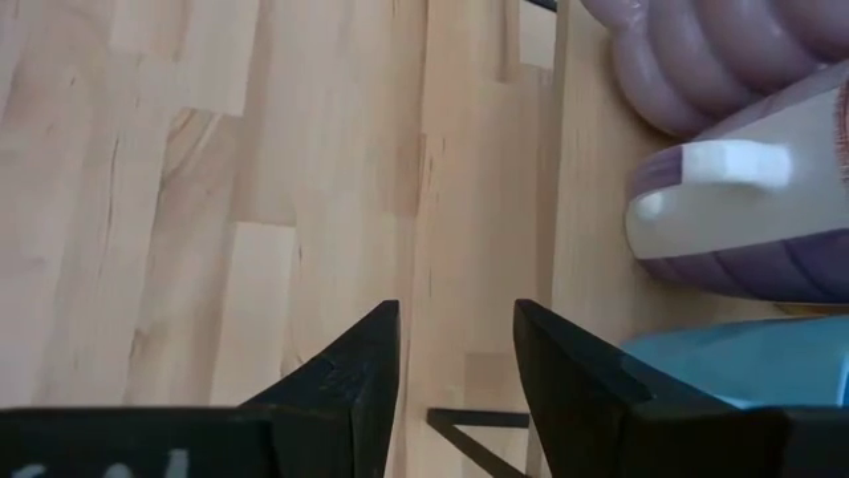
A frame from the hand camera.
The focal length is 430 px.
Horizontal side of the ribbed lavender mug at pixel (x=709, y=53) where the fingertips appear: left
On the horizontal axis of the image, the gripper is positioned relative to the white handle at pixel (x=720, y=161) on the left.
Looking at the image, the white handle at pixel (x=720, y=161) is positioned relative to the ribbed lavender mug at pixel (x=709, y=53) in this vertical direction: down.
